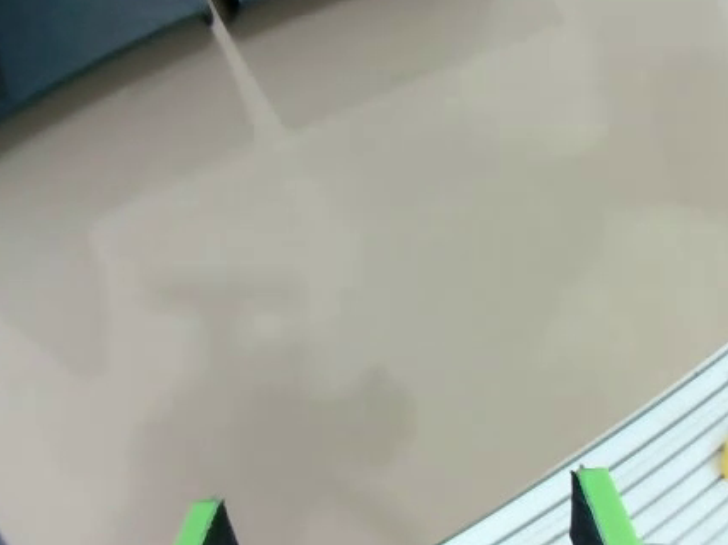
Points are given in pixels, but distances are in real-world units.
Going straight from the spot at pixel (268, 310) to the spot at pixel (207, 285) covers 4.0 cm.
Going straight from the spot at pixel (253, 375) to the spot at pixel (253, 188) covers 11.2 cm.
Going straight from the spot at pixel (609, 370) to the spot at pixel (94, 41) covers 37.9 cm.
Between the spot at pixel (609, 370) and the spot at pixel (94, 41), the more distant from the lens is the spot at pixel (609, 370).
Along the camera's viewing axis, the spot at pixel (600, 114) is 40.5 cm out.
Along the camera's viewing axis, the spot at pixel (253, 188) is 36.8 cm out.
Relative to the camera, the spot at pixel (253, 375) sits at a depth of 36.2 cm.
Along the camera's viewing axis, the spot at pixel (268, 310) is 36.6 cm out.
